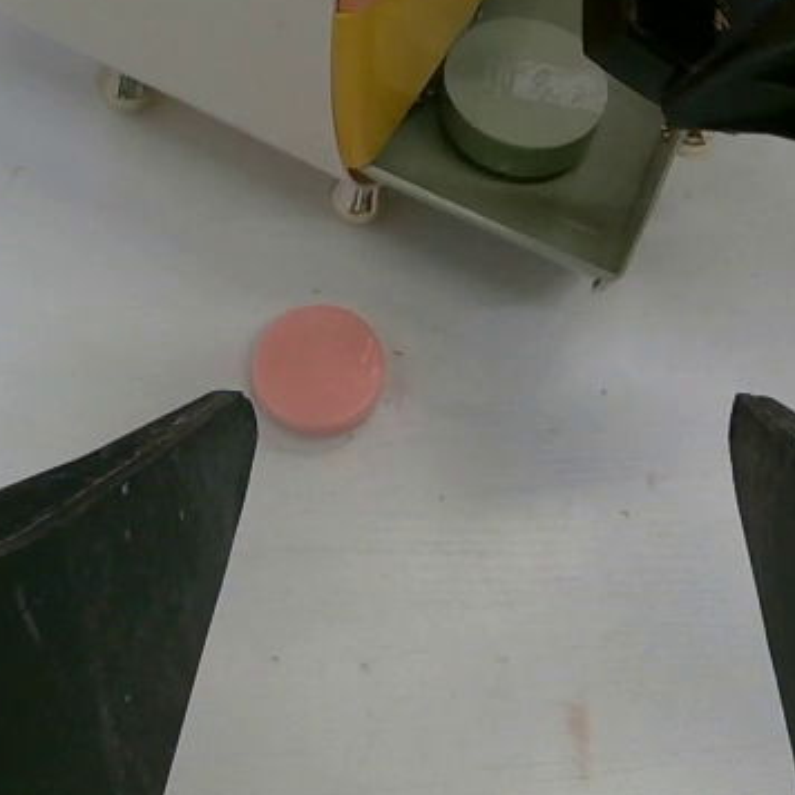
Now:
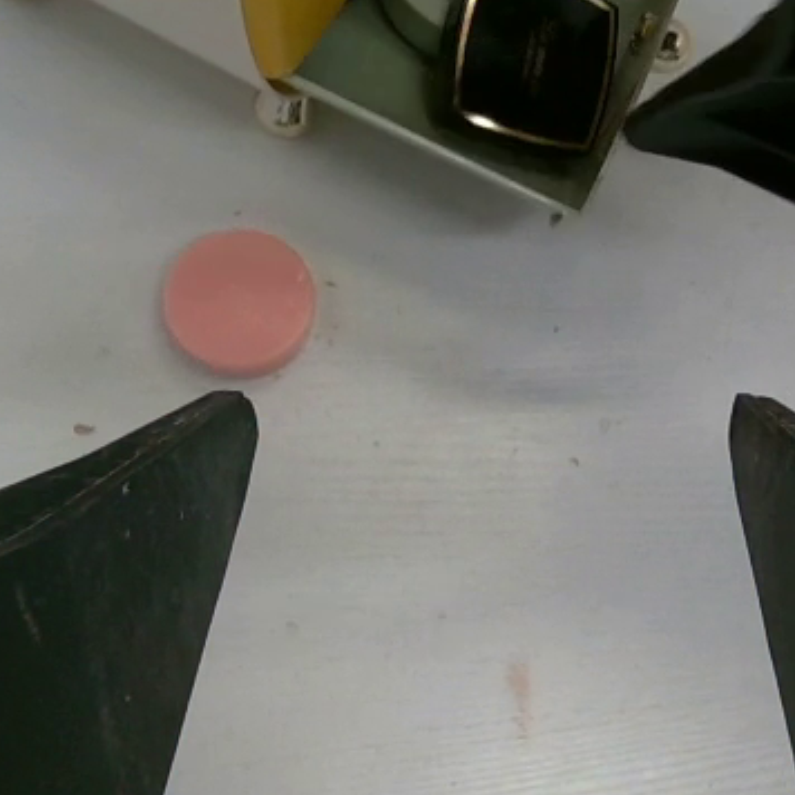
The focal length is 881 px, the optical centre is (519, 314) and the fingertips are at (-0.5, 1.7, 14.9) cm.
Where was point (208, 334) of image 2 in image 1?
[289, 396]
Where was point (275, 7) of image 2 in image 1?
[359, 109]
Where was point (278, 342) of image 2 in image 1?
[352, 404]
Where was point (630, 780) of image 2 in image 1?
out of view
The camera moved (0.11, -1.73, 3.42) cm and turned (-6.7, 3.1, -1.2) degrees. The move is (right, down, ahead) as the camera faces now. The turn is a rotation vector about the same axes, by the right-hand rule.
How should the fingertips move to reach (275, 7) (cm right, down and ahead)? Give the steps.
Match in image 1: (359, 109)
Lens distortion: small
Without the rotation = (359, 109) rotated by (6.7, -3.1, 1.2) degrees = (308, -10)
Parallax in x = 308 − 275 = 33 px
Pixels from centre = 308 − 519 = -211 px
Depth = (focal length × move right − pixels from centre × move ahead) / parallax = (881 × 0.11 − (-211) × 3.42) / 33 = (96.91 − (-721.62)) / 33 = 818.53 / 33 = 24.8 cm
Right of the camera = (x − centre x) × depth / focal length = (275 − 519) × 24.8 / 881 = -6.9 cm
Down from the camera = (y − centre y) × depth / focal length = (7 − 314) × 24.8 / 881 = -8.6 cm
From the fingertips = (right, down, depth) − fingertips = (-6.9, -8.6, 24.8) − (-0.5, 1.7, 14.9) = (-6.4, -10.3, 9.9) cm
Would closing now pinch that exact spot? no
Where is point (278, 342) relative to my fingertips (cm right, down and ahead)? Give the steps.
Match in image 1: (352, 404)
Lens distortion: small
Without the rotation = (352, 404) rotated by (6.7, -3.1, 1.2) degrees = (302, 297)
Parallax in y = 297 − 342 = -45 px
Pixels from centre = 297 − 314 = -17 px
Depth = (focal length × move down − pixels from centre × move ahead) / parallax = (881 × (-1.73) − (-17) × 3.42) / (-45) = (-1524.13 − (-58.14)) / (-45) = -1465.99 / (-45) = 32.6 cm
Right of the camera = (x − centre x) × depth / focal length = (278 − 519) × 32.6 / 881 = -8.9 cm
Down from the camera = (y − centre y) × depth / focal length = (342 − 314) × 32.6 / 881 = 1.0 cm
From the fingertips = (right, down, depth) − fingertips = (-8.9, 1.0, 32.6) − (-0.5, 1.7, 14.9) = (-8.4, -0.7, 17.7) cm
Would closing now pinch that exact spot? no
